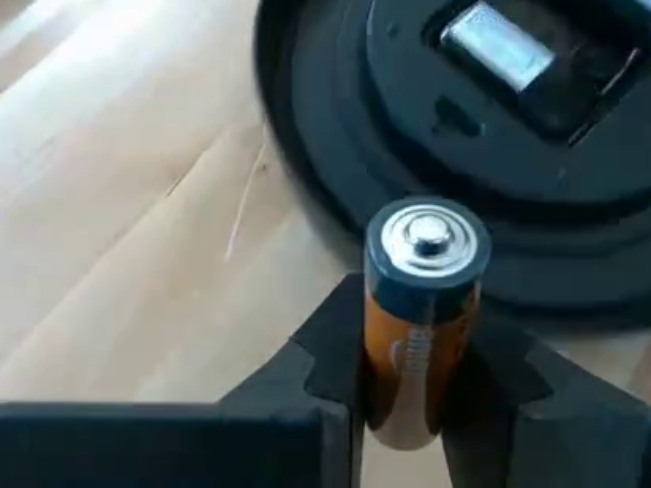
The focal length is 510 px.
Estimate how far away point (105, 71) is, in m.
0.215
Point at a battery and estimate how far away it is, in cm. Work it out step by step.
Position in the image: (427, 237)
Edges: (364, 322), (471, 324)
Apparent size = sqrt((471 - 364)^2 + (324 - 322)^2) = 107 px
Physical size ≈ 1.4 cm
Depth = focal length * physical size / apparent size = 510 * 1.4 / 107 = 6.7 cm
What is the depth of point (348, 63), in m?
0.189
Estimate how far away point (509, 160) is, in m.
0.165
